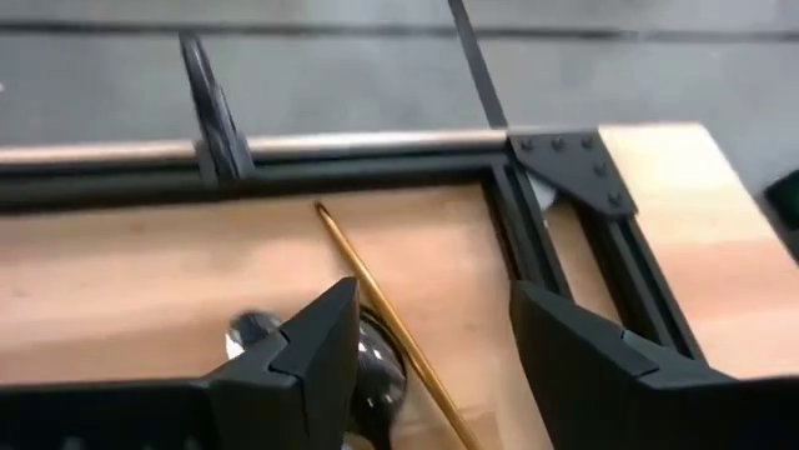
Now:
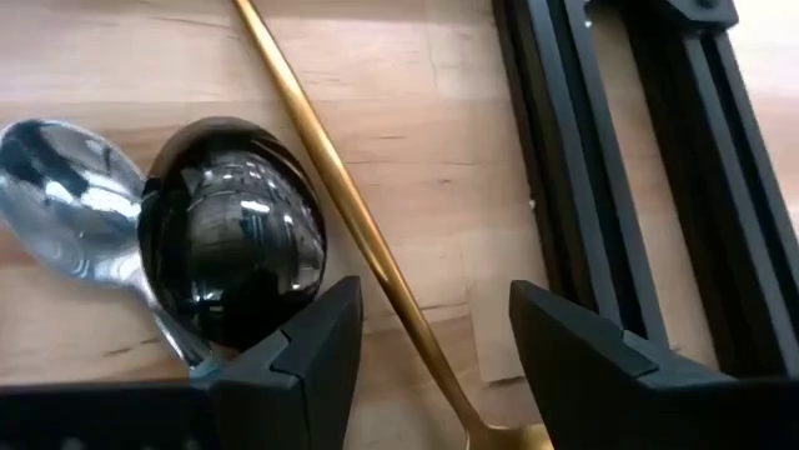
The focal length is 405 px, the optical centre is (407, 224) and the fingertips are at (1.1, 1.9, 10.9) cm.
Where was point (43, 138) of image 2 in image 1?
[257, 319]
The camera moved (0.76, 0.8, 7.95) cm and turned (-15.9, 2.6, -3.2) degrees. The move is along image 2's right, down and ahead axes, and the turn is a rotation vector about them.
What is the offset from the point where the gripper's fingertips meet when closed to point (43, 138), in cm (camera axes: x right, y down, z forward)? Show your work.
Same point in image 1: (257, 319)
Lens distortion: small
Without the rotation = (257, 319) rotated by (15.9, -2.6, 3.2) degrees = (237, 197)
Shift in x = 237 − 43 = 194 px
Pixels from centre = 237 − 407 = -170 px
Depth = (focal length × move right − pixels from centre × move ahead) ÷ shift = (405 × 0.76 − (-170) × 7.95) ÷ 194 = (307.8 − (-1351.5)) ÷ 194 = 1659.3 ÷ 194 = 8.6 cm
Right of the camera = (x − centre x) × depth ÷ focal length = (43 − 407) × 8.6 ÷ 405 = -7.7 cm
Down from the camera = (y − centre y) × depth ÷ focal length = (138 − 224) × 8.6 ÷ 405 = -1.8 cm
From the fingertips = (right, down, depth) − fingertips = (-7.7, -1.8, 8.6) − (1.1, 1.9, 10.9) = (-8.8, -3.7, -2.3) cm
Between the fingers? no
